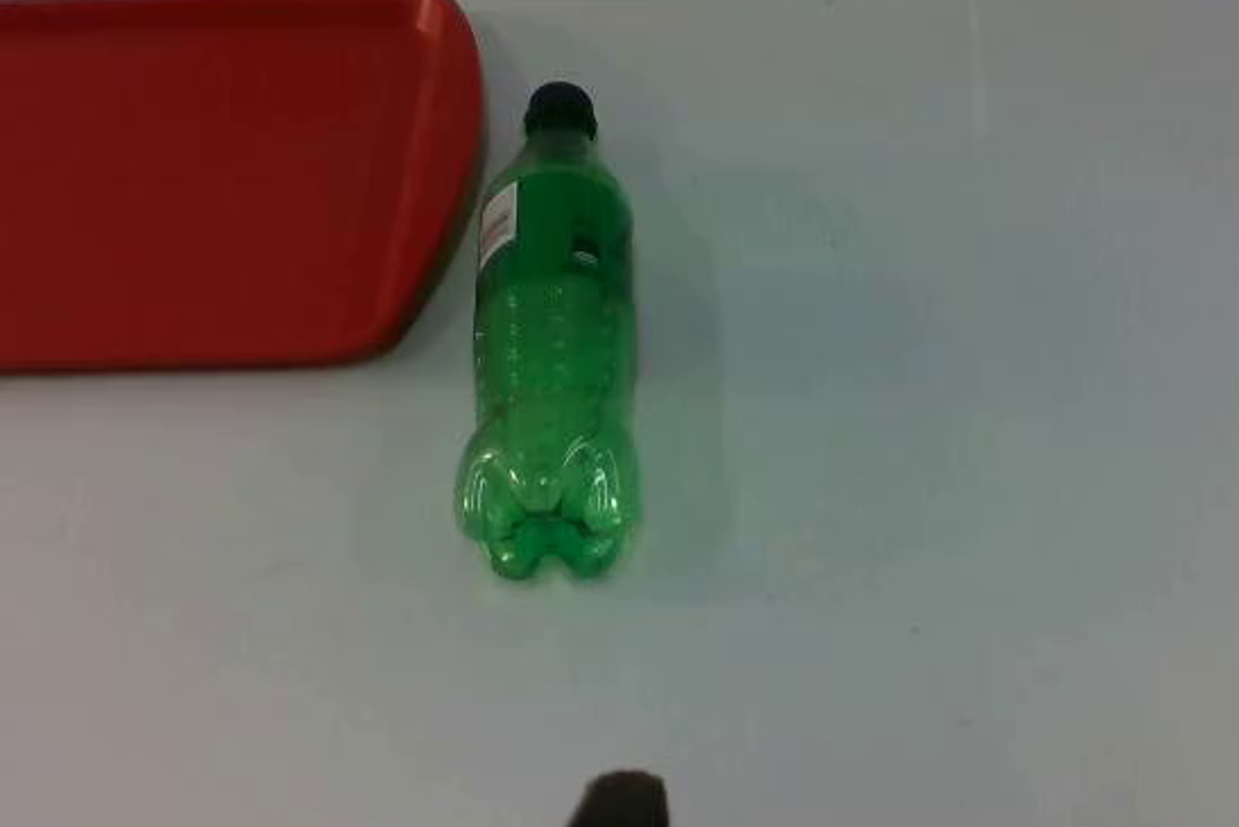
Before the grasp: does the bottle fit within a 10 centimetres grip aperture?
Yes
